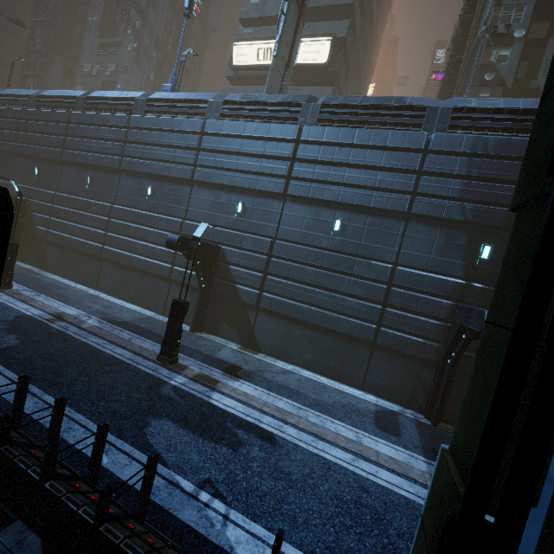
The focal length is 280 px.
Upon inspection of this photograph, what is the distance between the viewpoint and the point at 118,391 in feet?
26.9

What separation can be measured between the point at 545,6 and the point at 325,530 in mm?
35592

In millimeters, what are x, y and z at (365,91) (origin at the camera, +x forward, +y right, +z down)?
(39812, 12752, -26687)

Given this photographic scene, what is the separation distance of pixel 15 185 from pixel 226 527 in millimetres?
17946

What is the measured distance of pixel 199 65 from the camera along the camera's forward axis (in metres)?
47.7

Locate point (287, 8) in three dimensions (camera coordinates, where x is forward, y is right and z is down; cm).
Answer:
(1745, 68, -1693)

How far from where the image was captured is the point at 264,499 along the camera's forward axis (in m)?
5.74

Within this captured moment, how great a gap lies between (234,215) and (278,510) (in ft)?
42.9

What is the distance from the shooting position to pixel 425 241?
1215cm

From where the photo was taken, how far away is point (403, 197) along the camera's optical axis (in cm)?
1231

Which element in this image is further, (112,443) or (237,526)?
(112,443)

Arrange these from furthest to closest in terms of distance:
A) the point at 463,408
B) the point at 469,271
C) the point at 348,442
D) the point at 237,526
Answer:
1. the point at 469,271
2. the point at 348,442
3. the point at 237,526
4. the point at 463,408

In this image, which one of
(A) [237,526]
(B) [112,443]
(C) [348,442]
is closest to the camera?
(A) [237,526]

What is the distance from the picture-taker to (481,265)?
1140cm

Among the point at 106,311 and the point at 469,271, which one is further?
the point at 106,311

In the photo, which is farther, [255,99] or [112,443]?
[255,99]

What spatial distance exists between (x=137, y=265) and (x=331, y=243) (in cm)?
1225

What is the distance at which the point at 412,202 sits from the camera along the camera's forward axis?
41.3 feet

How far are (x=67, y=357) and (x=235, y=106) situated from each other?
1492 cm

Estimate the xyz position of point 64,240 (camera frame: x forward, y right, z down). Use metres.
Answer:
(20.00, -15.34, -2.66)

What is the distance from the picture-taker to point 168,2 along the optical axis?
124 feet

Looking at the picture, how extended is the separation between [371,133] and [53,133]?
23.2 m

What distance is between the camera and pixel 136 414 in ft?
24.3
